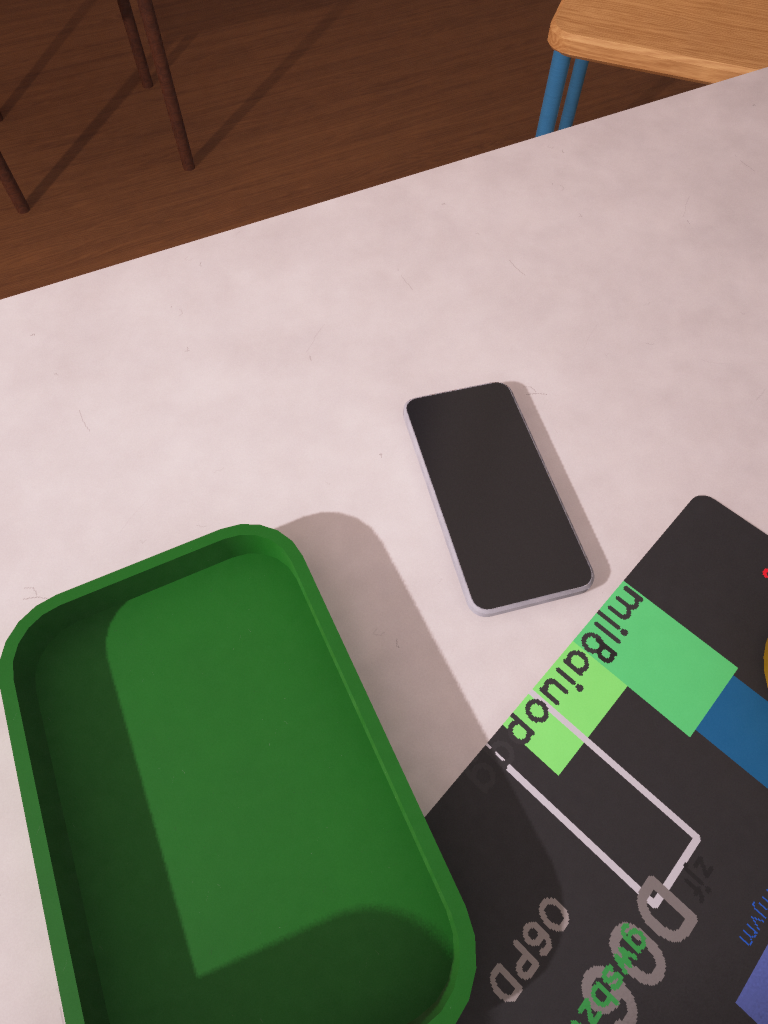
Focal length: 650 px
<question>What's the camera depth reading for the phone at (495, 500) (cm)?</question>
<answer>It's roughly 37.4 cm from the lens.</answer>
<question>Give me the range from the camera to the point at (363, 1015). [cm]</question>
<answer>26.2 cm or so.</answer>
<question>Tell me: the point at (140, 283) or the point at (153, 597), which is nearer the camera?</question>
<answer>The nearer one is the point at (153, 597).</answer>
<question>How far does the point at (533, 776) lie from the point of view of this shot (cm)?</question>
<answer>I'd estimate 30.9 cm.</answer>
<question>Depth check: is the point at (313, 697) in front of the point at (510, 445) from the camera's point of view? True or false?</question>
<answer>True</answer>
